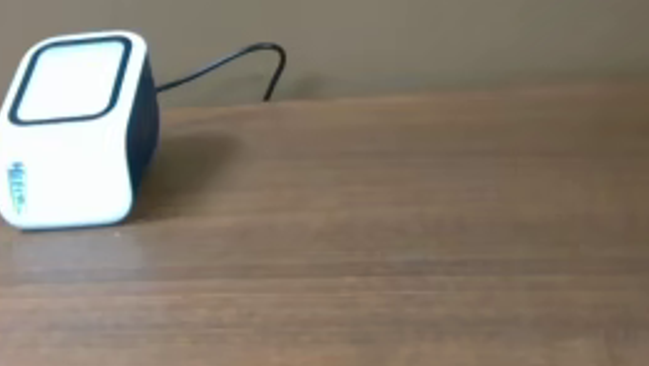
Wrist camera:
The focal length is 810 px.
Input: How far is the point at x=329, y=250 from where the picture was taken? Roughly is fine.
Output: 46 cm
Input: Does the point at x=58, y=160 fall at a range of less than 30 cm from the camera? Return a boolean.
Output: False
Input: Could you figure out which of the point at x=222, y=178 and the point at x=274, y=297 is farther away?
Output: The point at x=222, y=178
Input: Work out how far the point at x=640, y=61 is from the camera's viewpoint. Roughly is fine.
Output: 62 cm
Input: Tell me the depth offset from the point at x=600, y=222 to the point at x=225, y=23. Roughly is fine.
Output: 19 cm
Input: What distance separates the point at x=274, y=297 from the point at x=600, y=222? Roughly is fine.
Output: 18 cm
